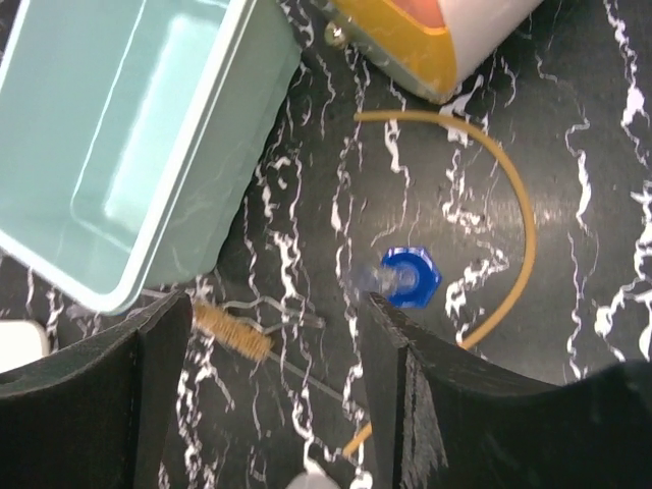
**Question:** Someone behind the camera has a finger on the tan brush at column 230, row 331. Should I tell them to slide it left or right to reach the small blue cap at column 410, row 277?
**Answer:** right

**Question:** Which half of the photo would a careless crop have to discard to lose the part of the teal bin at column 96, row 132, right or left?
**Answer:** left

**Question:** If the small blue cap at column 410, row 277 were moved to the other side of the tan brush at column 230, row 331, which way would it travel in the picture, left or right?
**Answer:** left

**Question:** Someone sharing the camera's viewpoint is told to glance toward the teal bin at column 96, row 132. With 12 o'clock straight ahead, should they glance nearer 9 o'clock or 3 o'clock?
**Answer:** 9 o'clock

